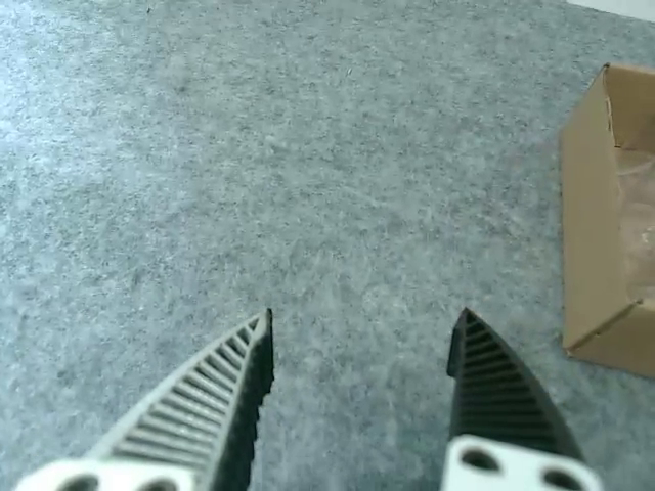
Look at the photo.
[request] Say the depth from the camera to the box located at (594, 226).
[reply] 193mm
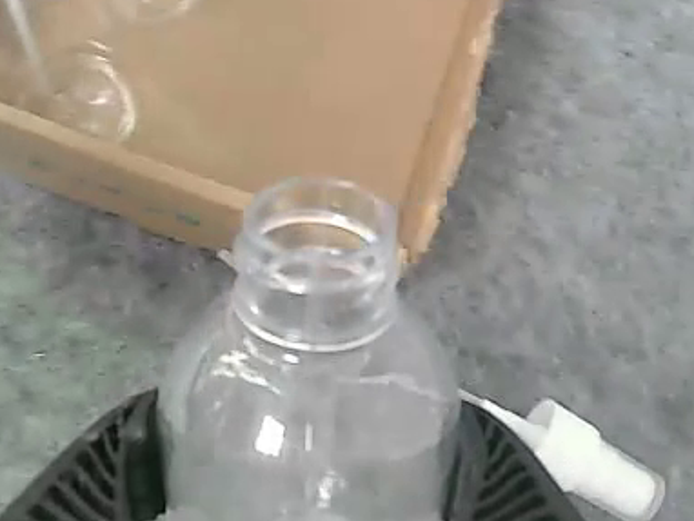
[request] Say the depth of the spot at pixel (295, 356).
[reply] 116mm
